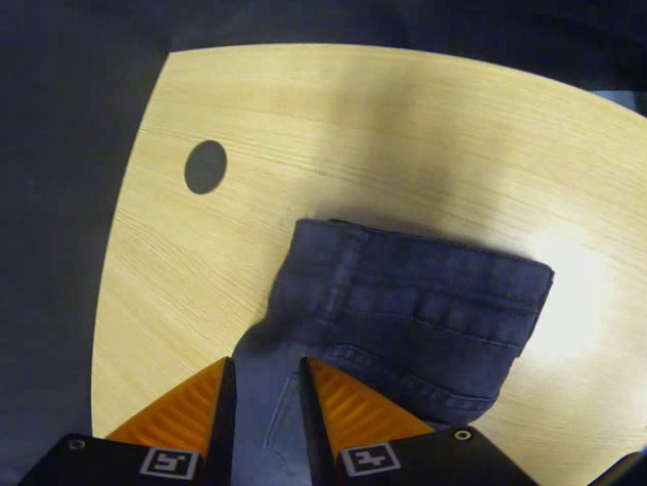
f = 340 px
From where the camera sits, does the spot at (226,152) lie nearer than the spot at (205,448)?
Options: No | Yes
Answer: No
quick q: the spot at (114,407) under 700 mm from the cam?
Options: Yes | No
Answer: Yes
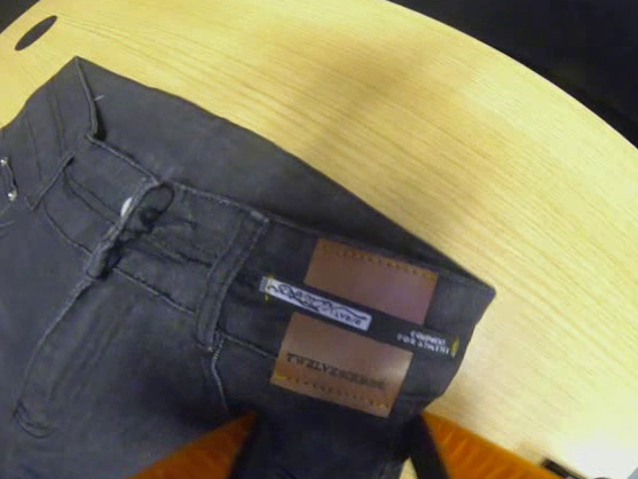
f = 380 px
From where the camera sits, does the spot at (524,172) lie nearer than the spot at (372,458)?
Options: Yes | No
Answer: No
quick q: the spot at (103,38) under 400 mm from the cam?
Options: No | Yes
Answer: Yes
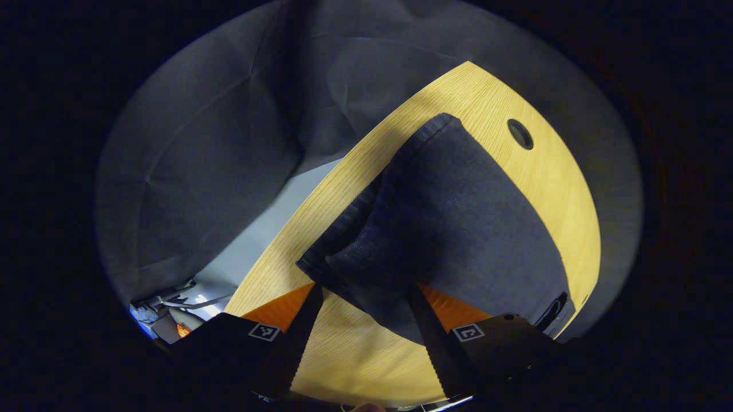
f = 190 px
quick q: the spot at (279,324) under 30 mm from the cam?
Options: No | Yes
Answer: No
